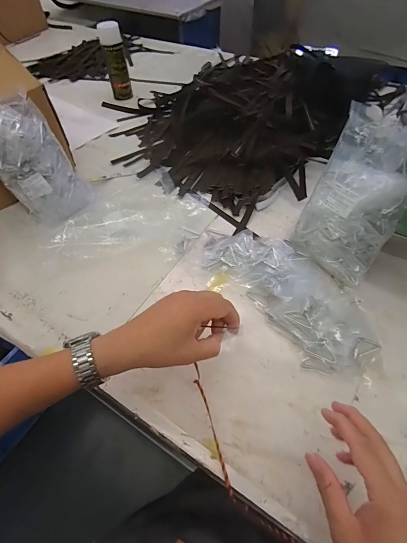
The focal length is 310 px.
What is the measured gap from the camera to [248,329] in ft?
1.616

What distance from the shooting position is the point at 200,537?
1.292 ft

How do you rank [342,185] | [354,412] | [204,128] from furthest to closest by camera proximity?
[204,128] > [342,185] > [354,412]

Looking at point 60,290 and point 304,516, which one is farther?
point 60,290

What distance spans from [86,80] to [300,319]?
115.2cm

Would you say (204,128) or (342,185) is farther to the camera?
(204,128)

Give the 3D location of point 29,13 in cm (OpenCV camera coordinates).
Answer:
(-81.5, -120.6, 144.1)

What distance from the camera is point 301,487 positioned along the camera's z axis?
14.46 inches

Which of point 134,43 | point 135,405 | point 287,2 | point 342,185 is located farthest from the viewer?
point 287,2

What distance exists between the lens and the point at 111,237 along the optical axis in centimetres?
61.9

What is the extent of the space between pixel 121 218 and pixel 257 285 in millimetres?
330

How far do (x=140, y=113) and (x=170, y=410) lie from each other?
2.869ft

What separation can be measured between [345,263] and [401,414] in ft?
0.775

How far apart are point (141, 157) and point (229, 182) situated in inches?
10.19

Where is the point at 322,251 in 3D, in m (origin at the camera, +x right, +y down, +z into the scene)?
(0.205, -0.035, 0.530)

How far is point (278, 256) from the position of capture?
557mm

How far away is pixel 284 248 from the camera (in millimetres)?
569

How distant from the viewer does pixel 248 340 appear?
0.481m

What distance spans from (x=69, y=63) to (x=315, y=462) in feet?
4.802

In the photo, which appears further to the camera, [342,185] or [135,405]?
[342,185]

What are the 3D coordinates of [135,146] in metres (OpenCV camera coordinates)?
(-0.187, -0.344, 0.851)

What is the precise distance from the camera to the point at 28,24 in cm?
146.9

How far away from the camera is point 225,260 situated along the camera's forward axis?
56.8 centimetres
